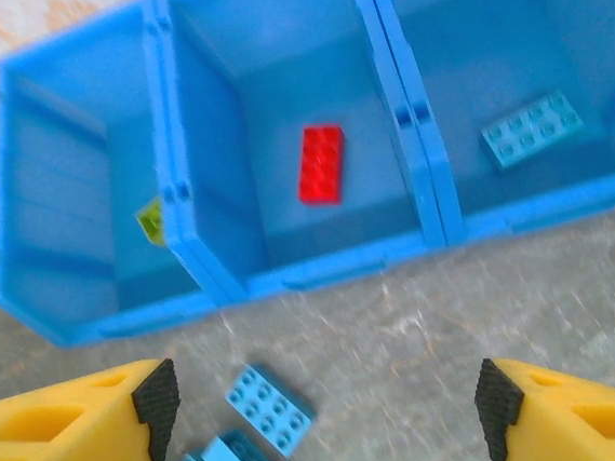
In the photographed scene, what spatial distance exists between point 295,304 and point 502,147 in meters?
0.200

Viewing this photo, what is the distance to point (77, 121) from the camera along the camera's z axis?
1.351ft

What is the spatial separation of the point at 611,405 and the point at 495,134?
0.274 meters

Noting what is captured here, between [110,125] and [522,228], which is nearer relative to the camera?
[522,228]

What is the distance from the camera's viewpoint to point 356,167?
35.5cm

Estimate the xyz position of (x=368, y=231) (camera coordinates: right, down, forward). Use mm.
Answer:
(49, 1, 340)

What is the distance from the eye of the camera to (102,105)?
41.5cm

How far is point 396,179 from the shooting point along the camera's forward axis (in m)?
0.343

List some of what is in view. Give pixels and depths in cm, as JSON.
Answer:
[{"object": "bin", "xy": [331, 263], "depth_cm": 28.9}]

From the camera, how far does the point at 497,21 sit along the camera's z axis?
1.136 ft

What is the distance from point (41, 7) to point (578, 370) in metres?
0.584

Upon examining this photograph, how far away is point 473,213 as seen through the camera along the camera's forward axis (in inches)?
12.55

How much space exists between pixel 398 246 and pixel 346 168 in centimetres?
10.6

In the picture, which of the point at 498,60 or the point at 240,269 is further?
the point at 498,60

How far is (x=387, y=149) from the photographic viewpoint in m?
0.351

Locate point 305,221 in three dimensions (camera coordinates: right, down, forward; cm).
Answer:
(-0.2, -0.7, 35.8)

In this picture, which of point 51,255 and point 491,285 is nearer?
point 491,285

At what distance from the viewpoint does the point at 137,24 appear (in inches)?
13.08
